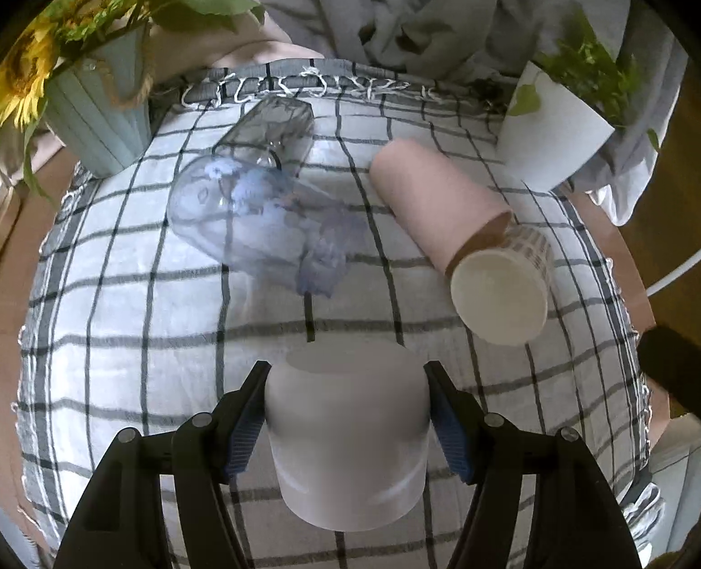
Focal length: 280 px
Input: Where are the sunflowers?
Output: They are in the blue-grey container at the top left.
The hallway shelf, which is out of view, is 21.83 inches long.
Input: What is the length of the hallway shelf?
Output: The hallway shelf is 21.83 inches long.
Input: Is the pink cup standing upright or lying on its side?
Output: It is lying on its side.
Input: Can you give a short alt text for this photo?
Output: A gripper holds a white object above a table where several cups and glasses lie on a checked cloth, with plants nearby.
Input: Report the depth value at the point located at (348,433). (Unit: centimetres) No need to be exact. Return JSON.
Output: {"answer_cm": 8}
